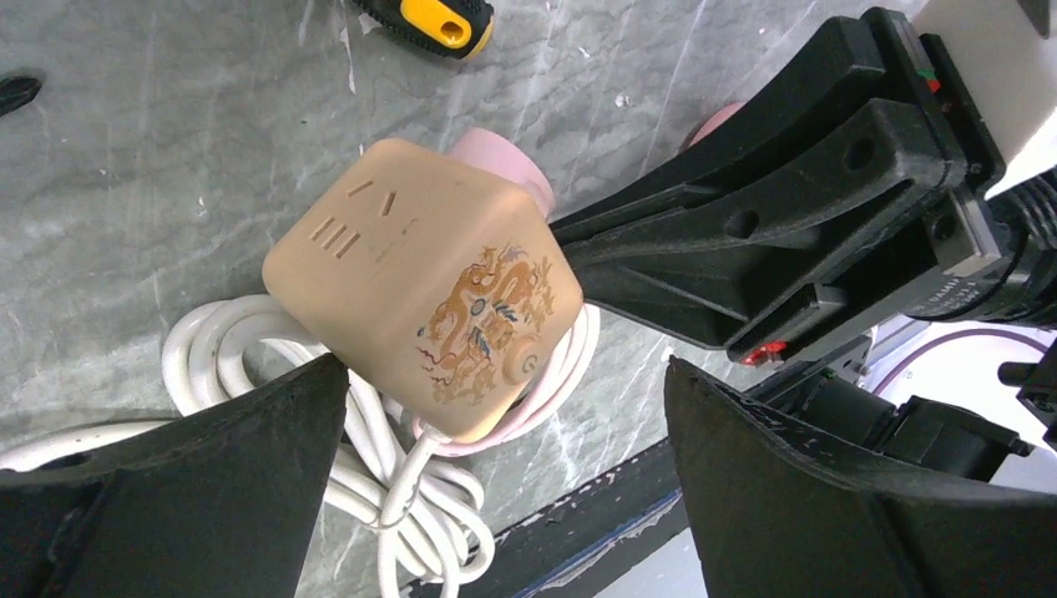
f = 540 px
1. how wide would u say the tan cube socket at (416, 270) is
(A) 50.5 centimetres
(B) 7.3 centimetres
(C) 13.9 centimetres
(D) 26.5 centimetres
B
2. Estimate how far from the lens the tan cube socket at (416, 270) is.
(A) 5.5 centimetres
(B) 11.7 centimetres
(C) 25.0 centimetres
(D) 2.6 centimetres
B
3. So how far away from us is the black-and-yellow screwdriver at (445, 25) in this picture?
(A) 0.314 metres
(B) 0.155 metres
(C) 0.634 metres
B
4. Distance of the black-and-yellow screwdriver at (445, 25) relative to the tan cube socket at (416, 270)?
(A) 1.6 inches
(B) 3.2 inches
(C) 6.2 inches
B
